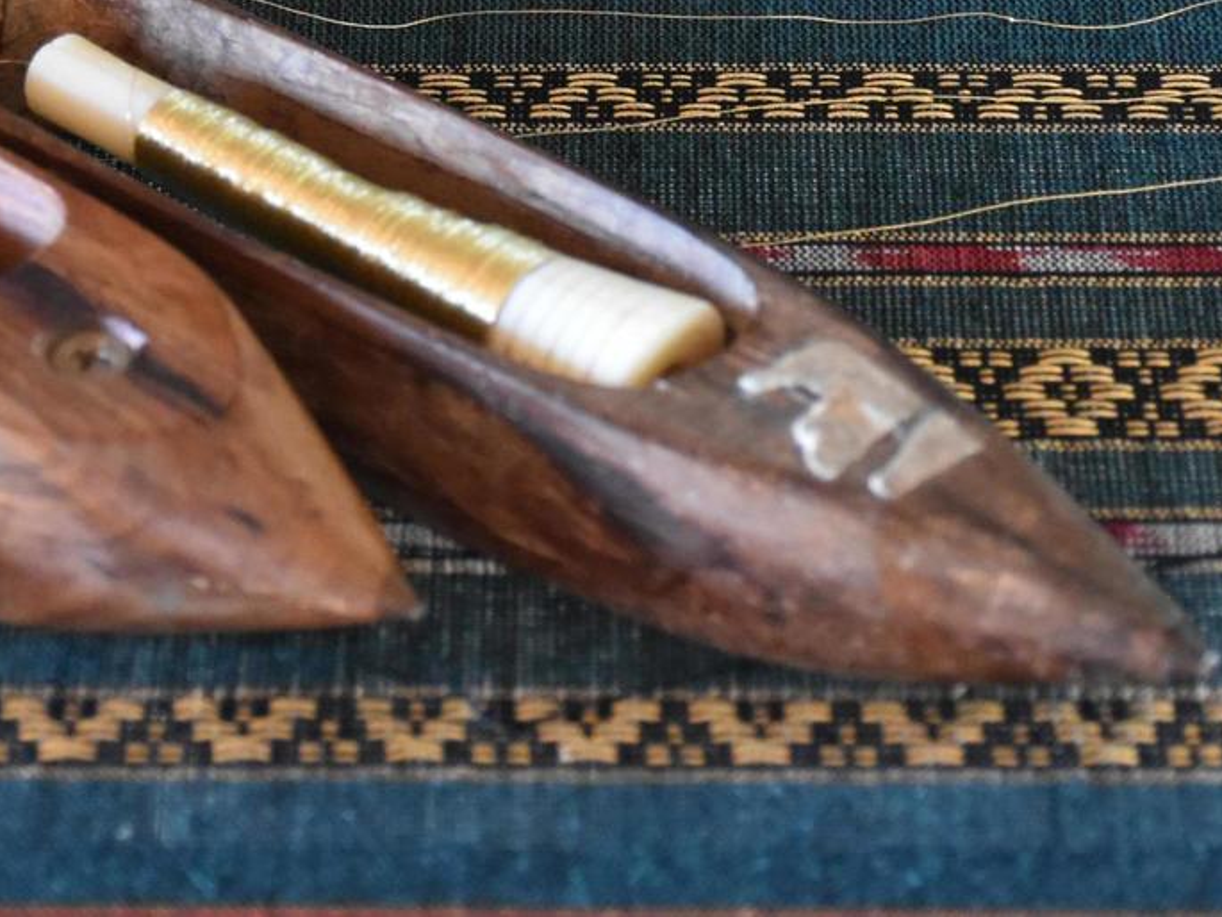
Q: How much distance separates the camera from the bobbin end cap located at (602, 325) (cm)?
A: 64.3
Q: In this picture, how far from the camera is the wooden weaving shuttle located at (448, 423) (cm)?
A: 65.1
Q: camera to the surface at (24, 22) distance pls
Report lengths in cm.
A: 71.4
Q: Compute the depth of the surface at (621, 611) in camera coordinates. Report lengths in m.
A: 0.660
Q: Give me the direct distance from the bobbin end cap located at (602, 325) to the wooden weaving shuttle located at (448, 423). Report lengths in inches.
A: 1.0
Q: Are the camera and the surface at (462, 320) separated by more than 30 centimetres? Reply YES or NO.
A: YES
